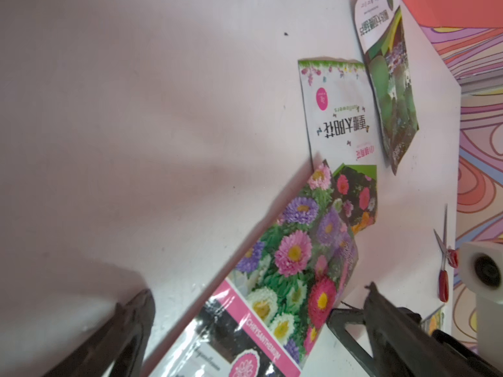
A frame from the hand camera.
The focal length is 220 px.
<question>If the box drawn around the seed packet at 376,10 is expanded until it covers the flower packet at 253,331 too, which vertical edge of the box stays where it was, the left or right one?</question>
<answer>right</answer>
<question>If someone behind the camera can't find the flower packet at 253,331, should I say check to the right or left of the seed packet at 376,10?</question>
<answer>left</answer>
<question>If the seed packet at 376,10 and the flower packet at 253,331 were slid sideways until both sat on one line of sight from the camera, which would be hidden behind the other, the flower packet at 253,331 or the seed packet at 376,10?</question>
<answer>the seed packet</answer>
